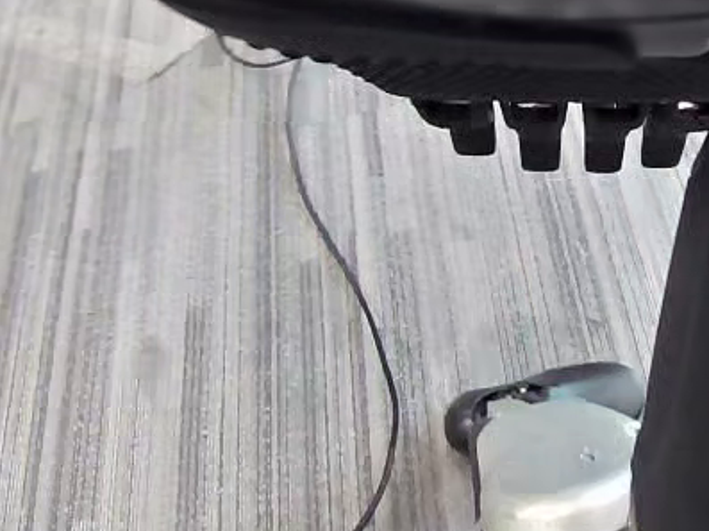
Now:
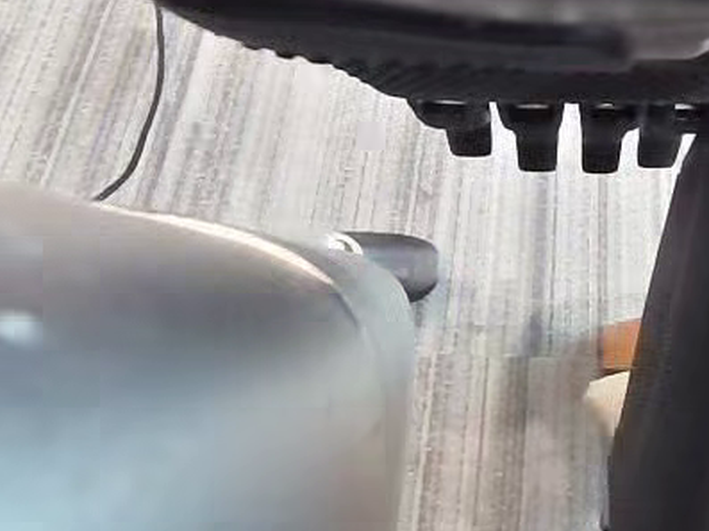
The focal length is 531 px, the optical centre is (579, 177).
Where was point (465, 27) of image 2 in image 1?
on the gripper
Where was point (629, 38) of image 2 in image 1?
on the gripper
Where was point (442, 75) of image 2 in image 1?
on the gripper
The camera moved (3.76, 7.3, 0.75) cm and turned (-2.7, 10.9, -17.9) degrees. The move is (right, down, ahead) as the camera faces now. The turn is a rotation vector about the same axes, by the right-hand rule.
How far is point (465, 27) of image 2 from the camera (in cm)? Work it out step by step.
Match in image 1: it moves with the camera, so can't triangulate
Estimated depth ≈ 6.0 cm
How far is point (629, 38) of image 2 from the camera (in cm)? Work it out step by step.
Match in image 1: it moves with the camera, so can't triangulate
Estimated depth ≈ 6.0 cm
